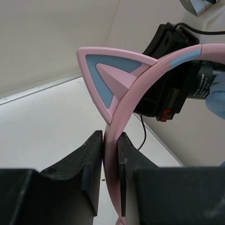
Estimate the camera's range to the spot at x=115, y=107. Approximately 131 mm.
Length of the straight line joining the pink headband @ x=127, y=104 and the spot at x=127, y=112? Estimated: 6 mm.
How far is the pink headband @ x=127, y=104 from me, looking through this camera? About 128 mm.
